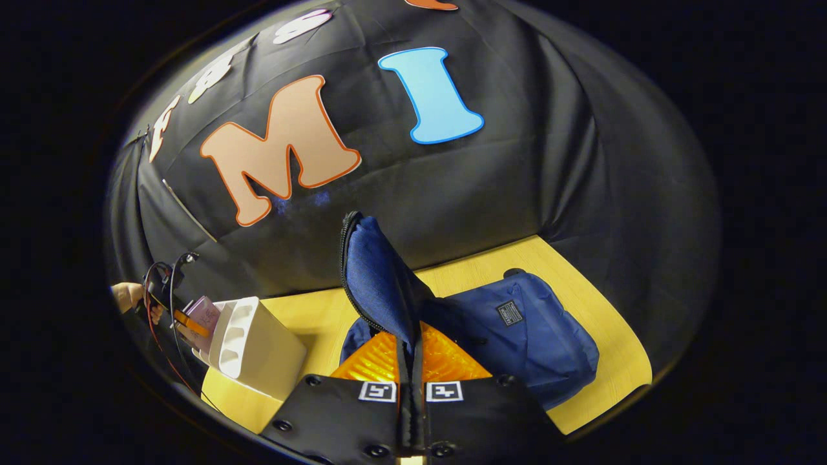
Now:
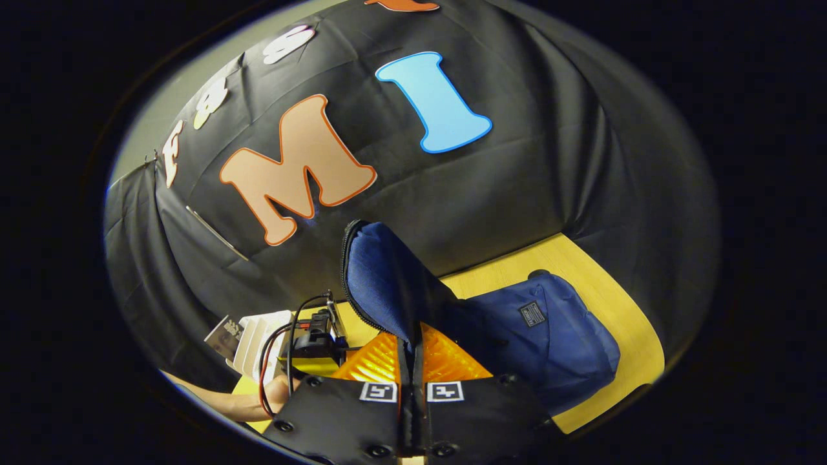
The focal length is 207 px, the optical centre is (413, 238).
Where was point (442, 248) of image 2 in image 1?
[418, 242]
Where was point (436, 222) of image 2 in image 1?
[414, 214]
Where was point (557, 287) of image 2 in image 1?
[534, 286]
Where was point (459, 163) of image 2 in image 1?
[446, 157]
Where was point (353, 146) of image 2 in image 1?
[341, 129]
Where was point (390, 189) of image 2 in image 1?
[372, 176]
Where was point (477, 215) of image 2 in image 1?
[456, 210]
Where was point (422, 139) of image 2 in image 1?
[413, 129]
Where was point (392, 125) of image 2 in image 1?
[385, 112]
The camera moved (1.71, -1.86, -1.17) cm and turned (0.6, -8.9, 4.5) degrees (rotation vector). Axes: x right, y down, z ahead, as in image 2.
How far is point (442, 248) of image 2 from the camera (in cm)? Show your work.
Match in image 1: (418, 242)
Lens distortion: small
With the camera's turn undone = (418, 242) rotated by (-0.6, 8.9, -4.5) degrees = (451, 243)
Parallax in x = 451 - 442 = 9 px, too small to triangulate
Depth by eye ≈ 49.5 cm
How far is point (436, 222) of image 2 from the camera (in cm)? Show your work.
Match in image 1: (414, 214)
Lens distortion: small
With the camera's turn undone = (414, 214) rotated by (-0.6, 8.9, -4.5) degrees = (445, 215)
Parallax in x = 445 - 436 = 9 px, too small to triangulate
Depth by eye ≈ 45.8 cm
